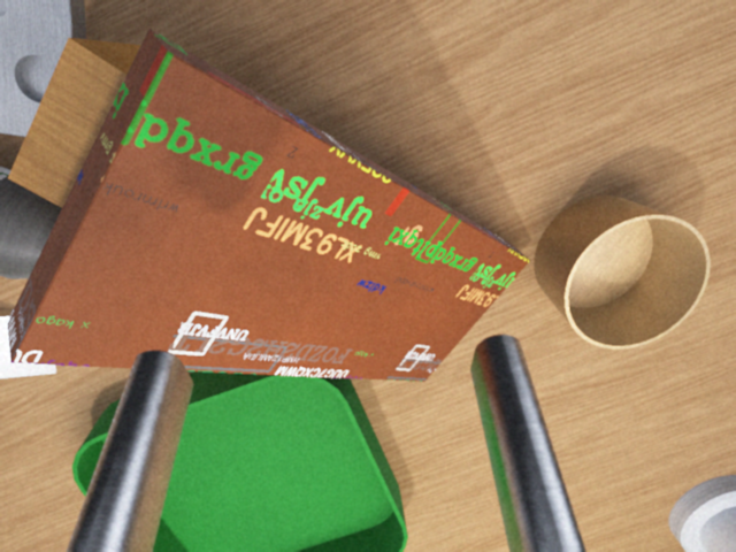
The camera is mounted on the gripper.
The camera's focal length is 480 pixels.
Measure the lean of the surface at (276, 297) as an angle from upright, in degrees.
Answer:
56
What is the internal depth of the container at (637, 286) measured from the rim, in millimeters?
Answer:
49
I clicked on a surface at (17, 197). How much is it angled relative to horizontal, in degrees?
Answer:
62
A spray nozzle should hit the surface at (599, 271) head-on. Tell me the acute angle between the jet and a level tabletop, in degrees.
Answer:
90
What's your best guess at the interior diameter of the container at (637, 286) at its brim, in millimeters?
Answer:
85
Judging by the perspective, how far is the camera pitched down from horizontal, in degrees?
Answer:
66
